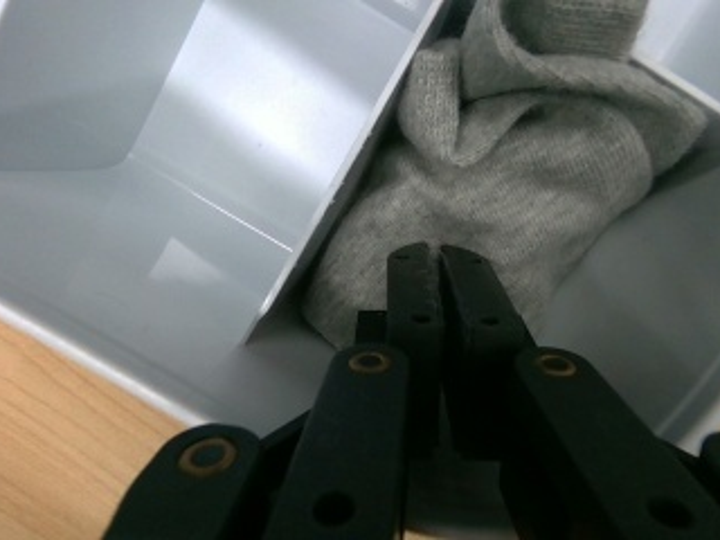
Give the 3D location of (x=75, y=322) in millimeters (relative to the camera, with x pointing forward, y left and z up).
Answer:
(70, 39, -7)

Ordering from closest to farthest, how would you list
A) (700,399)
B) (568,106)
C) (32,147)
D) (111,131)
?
(700,399) → (568,106) → (32,147) → (111,131)

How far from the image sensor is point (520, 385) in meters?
0.06

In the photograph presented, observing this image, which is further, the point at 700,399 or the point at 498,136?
the point at 498,136

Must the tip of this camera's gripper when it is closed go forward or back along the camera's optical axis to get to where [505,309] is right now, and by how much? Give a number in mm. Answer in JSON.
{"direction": "back", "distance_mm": 39}

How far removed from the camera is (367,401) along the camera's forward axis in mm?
57

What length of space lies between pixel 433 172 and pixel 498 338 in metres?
0.04

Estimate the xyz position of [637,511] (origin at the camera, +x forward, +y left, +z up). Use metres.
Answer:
(0.041, -0.024, -0.021)

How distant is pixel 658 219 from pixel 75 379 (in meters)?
0.17

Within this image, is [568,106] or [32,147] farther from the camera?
[32,147]

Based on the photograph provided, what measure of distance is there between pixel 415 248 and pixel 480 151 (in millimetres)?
23

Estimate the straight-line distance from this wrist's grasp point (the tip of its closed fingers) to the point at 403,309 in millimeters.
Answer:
39

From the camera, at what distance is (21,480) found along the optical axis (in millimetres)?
165

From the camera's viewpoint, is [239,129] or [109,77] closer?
[109,77]

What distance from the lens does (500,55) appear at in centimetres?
7.6

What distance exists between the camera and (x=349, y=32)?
5.13 inches

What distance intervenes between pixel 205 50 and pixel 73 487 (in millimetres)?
142

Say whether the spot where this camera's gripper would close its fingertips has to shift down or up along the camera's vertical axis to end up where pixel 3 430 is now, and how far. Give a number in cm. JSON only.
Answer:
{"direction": "down", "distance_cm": 4.5}

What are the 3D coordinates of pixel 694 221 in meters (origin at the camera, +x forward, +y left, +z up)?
(0.084, -0.060, 0.009)

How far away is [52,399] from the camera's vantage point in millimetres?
159

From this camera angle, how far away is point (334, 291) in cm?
10.0

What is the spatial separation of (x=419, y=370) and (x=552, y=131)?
2.07 inches

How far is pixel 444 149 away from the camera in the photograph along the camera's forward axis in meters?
0.09

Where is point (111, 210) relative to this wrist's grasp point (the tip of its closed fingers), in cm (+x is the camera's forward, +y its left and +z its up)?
(0.2, 7.2, 2.0)

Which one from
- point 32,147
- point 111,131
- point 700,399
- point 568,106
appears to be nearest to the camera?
point 700,399

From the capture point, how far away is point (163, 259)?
0.10 meters

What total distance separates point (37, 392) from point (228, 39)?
122 mm
